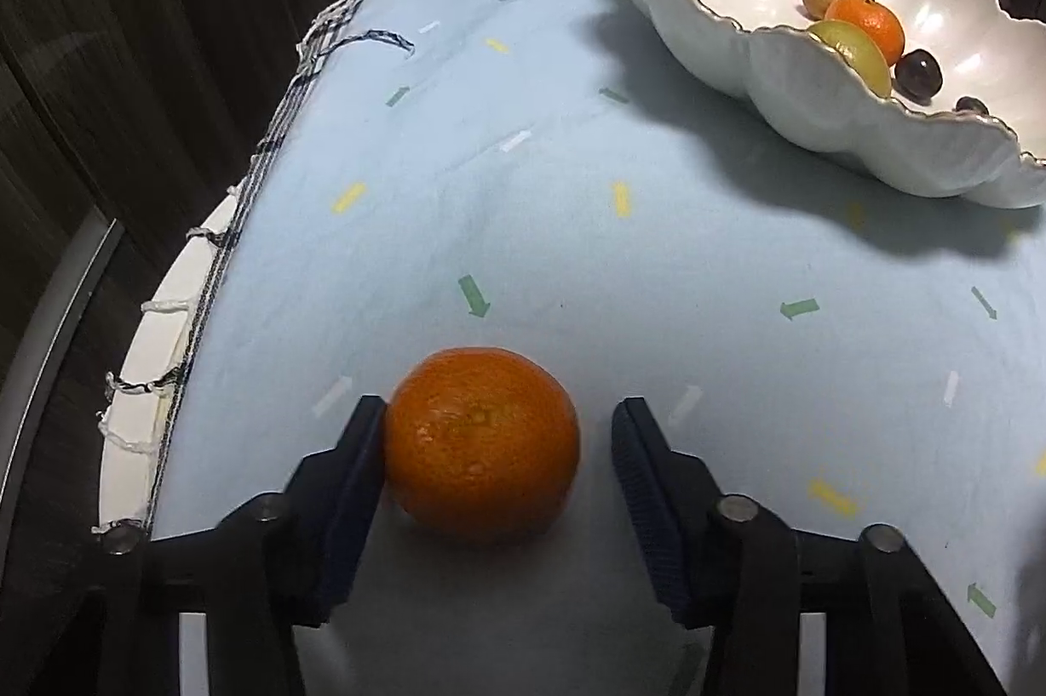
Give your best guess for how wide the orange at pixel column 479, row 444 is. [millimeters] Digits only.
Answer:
41
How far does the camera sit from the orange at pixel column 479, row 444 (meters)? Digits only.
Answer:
0.096
